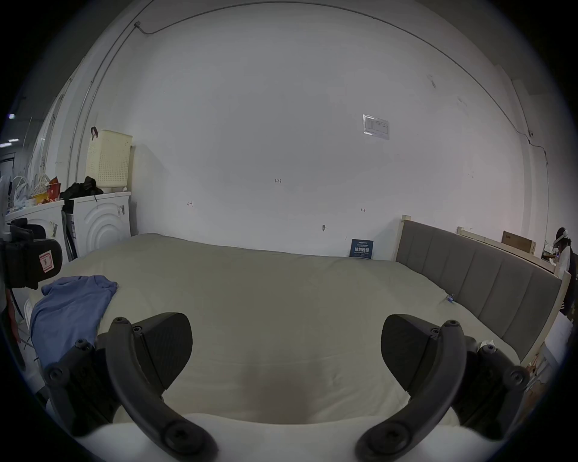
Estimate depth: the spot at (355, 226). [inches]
45.3
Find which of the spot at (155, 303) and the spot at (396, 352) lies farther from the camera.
spot at (155, 303)
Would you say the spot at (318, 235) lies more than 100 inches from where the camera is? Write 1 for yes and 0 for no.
0
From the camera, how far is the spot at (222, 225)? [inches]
45.1
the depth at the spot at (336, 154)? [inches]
41.4
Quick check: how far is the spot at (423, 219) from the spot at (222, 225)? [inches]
62.3
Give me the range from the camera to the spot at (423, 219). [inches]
44.6
